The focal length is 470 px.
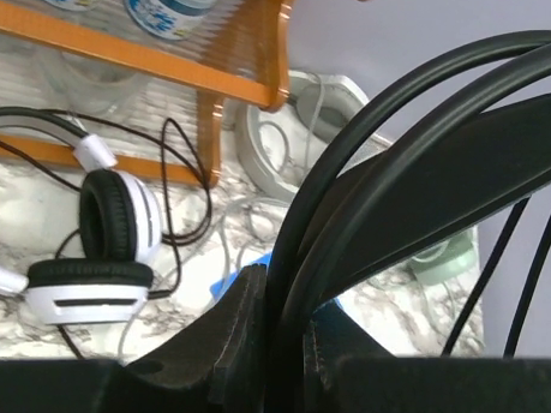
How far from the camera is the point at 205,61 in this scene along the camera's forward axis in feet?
1.450

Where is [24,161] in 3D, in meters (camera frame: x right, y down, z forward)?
(-0.241, -0.043, 0.467)

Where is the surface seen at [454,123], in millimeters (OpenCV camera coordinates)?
(37, -17, 97)

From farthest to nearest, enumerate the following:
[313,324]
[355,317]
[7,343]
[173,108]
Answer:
[355,317], [173,108], [7,343], [313,324]

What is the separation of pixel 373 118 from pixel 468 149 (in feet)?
0.079

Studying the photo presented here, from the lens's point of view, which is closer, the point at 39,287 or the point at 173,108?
the point at 39,287

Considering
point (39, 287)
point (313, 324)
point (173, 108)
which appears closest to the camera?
point (313, 324)

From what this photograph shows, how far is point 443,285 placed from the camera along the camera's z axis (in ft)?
2.618

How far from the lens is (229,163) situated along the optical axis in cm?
60.5

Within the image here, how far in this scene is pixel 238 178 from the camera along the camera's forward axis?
1.991ft

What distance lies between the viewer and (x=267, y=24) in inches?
18.69

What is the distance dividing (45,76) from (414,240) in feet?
1.488

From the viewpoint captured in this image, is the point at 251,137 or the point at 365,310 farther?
the point at 365,310

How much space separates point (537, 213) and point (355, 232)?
35.18 inches

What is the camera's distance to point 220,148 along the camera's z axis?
55.4 centimetres

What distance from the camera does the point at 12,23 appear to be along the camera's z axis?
1.104ft

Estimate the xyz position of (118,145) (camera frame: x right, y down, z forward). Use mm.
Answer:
(-168, -65, 516)

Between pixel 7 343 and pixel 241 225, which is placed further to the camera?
pixel 241 225

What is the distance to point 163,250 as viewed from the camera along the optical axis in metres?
0.525

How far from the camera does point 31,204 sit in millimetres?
462

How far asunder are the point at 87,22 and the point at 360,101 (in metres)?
0.371

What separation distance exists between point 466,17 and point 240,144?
307mm

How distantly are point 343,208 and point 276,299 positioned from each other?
0.089 ft
